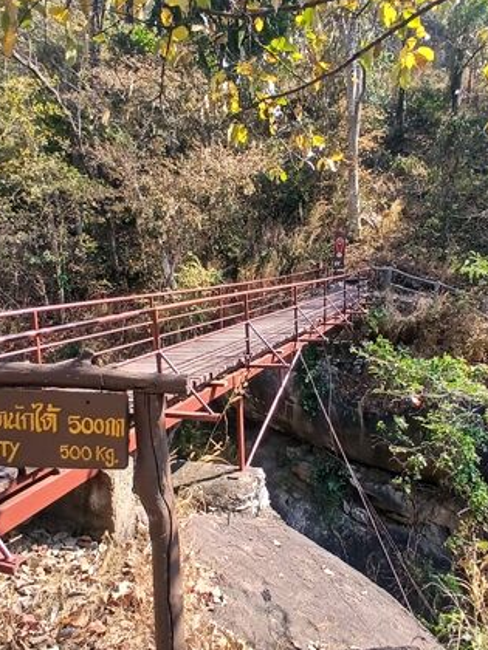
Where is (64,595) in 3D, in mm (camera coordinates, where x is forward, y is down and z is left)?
(3469, 1697, 1126)

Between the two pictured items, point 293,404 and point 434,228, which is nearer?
point 293,404

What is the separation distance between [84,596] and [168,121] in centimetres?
1111

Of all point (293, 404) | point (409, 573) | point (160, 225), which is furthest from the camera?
point (160, 225)

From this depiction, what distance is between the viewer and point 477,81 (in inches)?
785

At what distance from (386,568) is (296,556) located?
339 cm

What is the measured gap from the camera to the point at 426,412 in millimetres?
8354

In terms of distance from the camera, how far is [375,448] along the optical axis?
8.71m

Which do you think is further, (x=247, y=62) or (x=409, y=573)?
(x=409, y=573)

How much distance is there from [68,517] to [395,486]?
18.5ft

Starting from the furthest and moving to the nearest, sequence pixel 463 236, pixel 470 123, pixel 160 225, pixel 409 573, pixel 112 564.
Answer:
pixel 470 123, pixel 463 236, pixel 160 225, pixel 409 573, pixel 112 564

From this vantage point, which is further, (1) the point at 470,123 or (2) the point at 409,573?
(1) the point at 470,123

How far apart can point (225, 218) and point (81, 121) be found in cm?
374

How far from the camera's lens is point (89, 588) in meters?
3.53

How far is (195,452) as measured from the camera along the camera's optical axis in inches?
336

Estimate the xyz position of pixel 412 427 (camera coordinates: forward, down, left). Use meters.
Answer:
(8.43, 1.56, -2.55)

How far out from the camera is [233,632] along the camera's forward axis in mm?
3491

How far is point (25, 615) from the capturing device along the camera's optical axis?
129 inches

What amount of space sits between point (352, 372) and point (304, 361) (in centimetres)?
84

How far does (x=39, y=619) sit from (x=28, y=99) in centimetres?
1189

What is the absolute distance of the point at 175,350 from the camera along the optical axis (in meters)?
7.63

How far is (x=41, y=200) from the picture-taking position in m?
11.8

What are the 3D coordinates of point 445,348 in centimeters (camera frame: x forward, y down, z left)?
(949, 42, -340)
